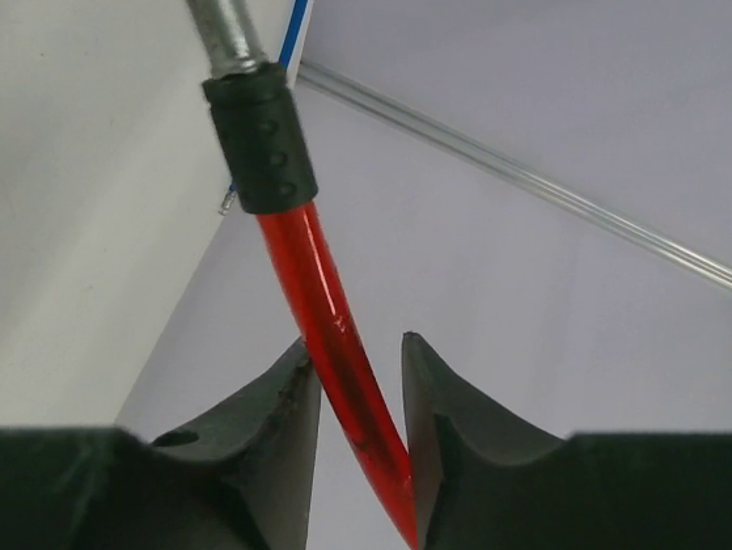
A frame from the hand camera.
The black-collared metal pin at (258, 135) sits 90mm from the camera.
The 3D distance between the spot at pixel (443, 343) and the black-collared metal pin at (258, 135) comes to 691mm.
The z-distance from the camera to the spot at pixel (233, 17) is 85mm.
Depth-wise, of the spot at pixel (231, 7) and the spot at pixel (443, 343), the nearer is the spot at pixel (231, 7).
